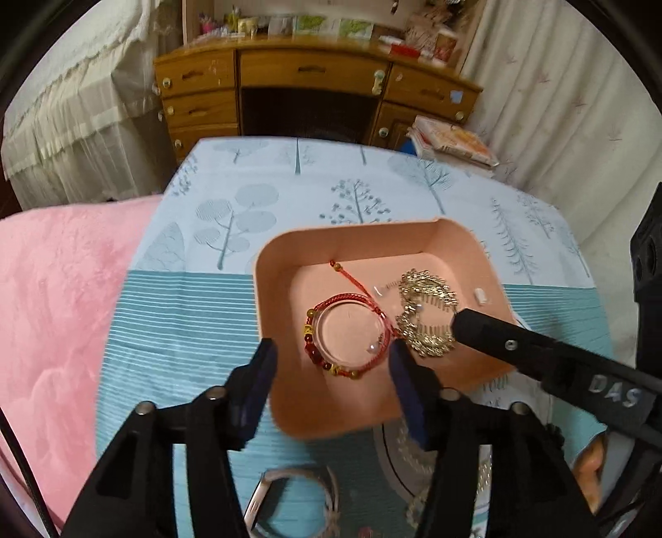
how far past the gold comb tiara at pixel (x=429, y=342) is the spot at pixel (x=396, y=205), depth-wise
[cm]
7.6 cm

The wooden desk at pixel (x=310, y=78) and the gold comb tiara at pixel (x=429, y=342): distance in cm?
84.8 cm

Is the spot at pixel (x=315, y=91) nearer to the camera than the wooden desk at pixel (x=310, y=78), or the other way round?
The wooden desk at pixel (x=310, y=78)

